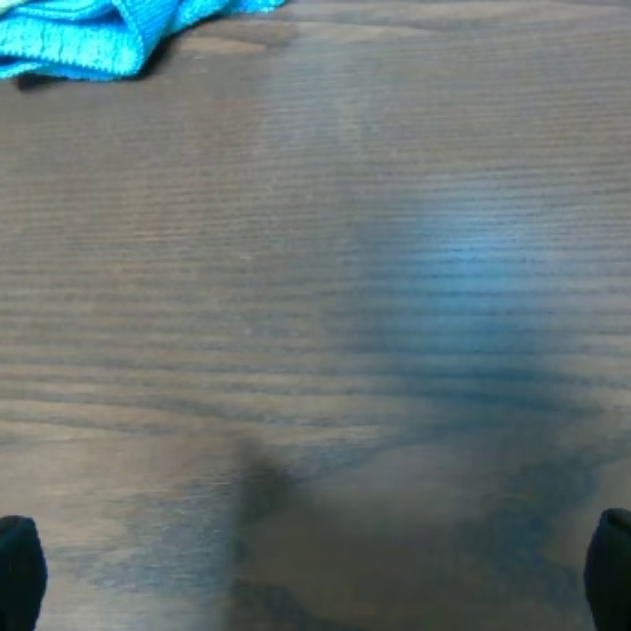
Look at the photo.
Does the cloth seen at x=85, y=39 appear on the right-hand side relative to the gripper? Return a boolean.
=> False
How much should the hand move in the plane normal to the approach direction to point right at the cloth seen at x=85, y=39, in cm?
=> Left 9.4 centimeters, then up 7.3 centimeters.
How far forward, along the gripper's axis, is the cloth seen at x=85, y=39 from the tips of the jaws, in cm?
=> 21.4 centimeters.
